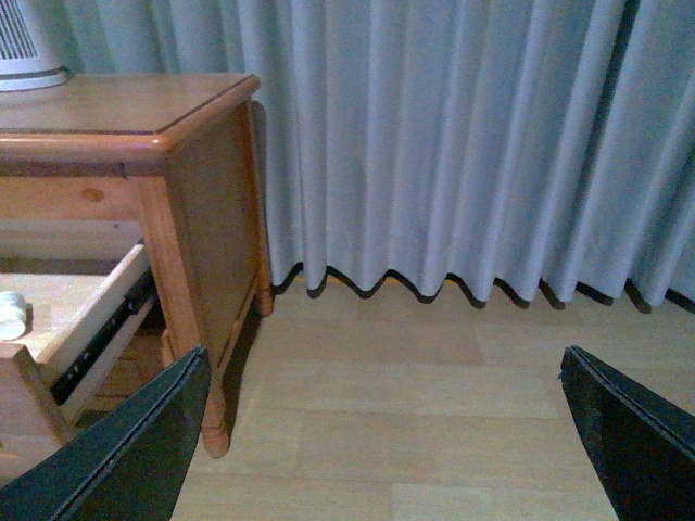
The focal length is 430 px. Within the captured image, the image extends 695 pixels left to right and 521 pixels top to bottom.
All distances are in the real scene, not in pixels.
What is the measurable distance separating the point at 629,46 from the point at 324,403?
80.2 cm

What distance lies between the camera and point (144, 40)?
2.599 ft

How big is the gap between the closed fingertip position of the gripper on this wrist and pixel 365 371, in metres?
0.768

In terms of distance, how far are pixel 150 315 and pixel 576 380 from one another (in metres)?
0.529

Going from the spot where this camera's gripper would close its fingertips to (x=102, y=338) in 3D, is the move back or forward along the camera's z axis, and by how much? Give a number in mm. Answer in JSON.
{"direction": "forward", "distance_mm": 313}

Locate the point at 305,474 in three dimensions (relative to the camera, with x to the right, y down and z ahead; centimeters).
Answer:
(-6.4, 32.0, 65.8)

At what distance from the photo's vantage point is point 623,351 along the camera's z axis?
2.950 ft

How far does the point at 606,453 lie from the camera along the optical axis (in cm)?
8.6

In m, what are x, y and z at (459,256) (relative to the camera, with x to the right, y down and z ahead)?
(0.259, -0.021, 0.999)

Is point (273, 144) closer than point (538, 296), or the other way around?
point (273, 144)

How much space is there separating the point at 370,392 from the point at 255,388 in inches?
8.46

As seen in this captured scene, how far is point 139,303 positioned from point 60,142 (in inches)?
7.08

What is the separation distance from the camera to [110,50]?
0.787m

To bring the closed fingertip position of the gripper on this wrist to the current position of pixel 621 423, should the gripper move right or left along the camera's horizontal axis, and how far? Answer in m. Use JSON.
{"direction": "right", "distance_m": 0.044}

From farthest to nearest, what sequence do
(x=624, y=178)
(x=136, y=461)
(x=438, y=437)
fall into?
(x=624, y=178) → (x=438, y=437) → (x=136, y=461)

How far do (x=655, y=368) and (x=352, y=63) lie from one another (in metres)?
0.837

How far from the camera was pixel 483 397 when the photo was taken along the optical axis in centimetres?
79.0

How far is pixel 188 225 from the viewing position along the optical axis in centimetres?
48.4

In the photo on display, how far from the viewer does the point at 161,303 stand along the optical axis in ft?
1.657

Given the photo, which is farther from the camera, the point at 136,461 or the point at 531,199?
the point at 531,199

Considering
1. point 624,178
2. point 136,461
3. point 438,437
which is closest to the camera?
point 136,461

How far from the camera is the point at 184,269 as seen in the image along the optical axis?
48.0 centimetres

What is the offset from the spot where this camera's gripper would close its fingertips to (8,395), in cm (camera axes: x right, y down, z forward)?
(-25.5, 7.2, 21.1)

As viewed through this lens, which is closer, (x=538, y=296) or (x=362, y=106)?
(x=362, y=106)

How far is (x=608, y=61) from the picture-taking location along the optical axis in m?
0.732

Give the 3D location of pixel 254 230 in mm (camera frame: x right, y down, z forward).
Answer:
(-178, -67, 827)

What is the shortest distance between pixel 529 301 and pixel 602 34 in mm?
550
